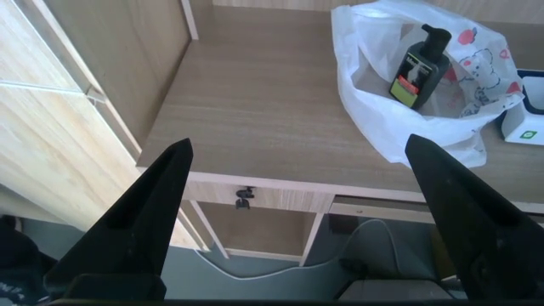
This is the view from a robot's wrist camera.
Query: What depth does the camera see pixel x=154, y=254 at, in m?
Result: It's roughly 0.094 metres from the lens.
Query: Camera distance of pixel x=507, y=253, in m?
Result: Close to 0.074 metres.
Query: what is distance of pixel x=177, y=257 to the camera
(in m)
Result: It's roughly 1.043 metres from the lens.
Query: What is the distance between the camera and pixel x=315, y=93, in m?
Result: The depth is 0.507 metres.
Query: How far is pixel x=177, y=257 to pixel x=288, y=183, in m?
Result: 0.803 metres
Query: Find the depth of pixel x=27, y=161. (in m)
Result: Somewhere near 0.554 metres.
